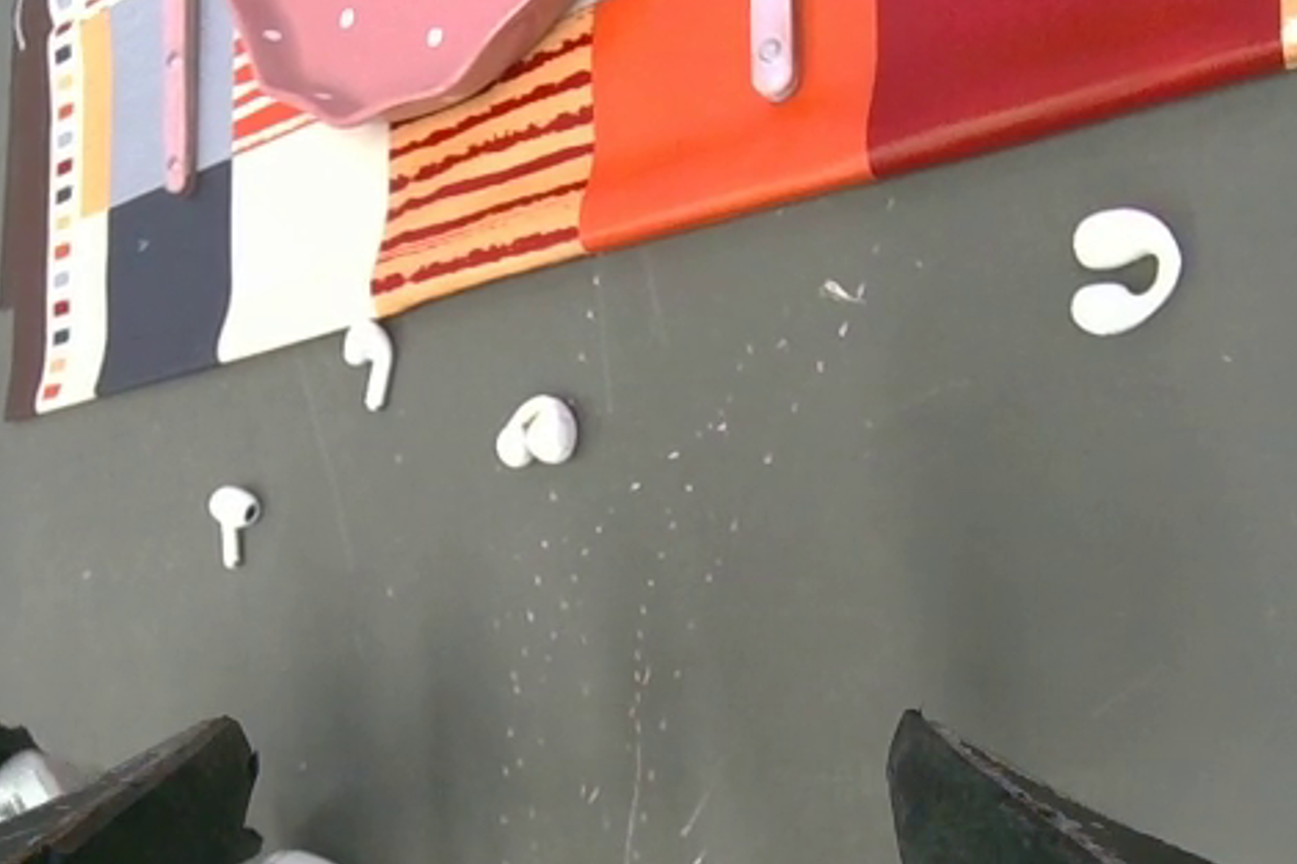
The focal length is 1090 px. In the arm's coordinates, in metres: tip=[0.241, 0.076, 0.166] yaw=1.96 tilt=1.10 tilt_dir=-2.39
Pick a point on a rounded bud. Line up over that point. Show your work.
Rounded bud: at (536, 432)
Where the gripper would land: (924, 727)
Error right in the picture ≈ -0.113 m
Error up in the picture ≈ 0.090 m
Picture right, in the arm's axes = (cos(yaw), sin(yaw)) = (cos(1.96), sin(1.96)) = (-0.379, 0.925)
Picture up, in the arm's axes = (-sin(yaw), cos(yaw)) = (-0.925, -0.379)
Move = error right × picture right + error up × picture up = -0.113 × (-0.379, 0.925) + 0.090 × (-0.925, -0.379) = (-0.040, -0.139) m
Target = tip + move = (0.241, 0.076) + (-0.040, -0.139) = (0.201, -0.063) m
Length of the move = √((-0.040)² + (-0.139)²) = 0.145 m
Lined up before the move (within 0.02 m)? 0.145 ≥ 0.02, so no
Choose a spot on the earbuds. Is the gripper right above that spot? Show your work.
Earbuds: at (371, 362)
Where the gripper would land: (924, 727)
Error right in the picture ≈ -0.198 m
Error up in the picture ≈ 0.131 m
Picture right, in the arm's axes = (cos(yaw), sin(yaw)) = (cos(1.96), sin(1.96)) = (-0.379, 0.925)
Picture up, in the arm's axes = (-sin(yaw), cos(yaw)) = (-0.925, -0.379)
Move = error right × picture right + error up × picture up = -0.198 × (-0.379, 0.925) + 0.131 × (-0.925, -0.379) = (-0.046, -0.233) m
Target = tip + move = (0.241, 0.076) + (-0.046, -0.233) = (0.195, -0.157) m
Length of the move = √((-0.046)² + (-0.233)²) = 0.237 m
Lined up (within 0.02 m)? 0.237 ≥ 0.02, so no
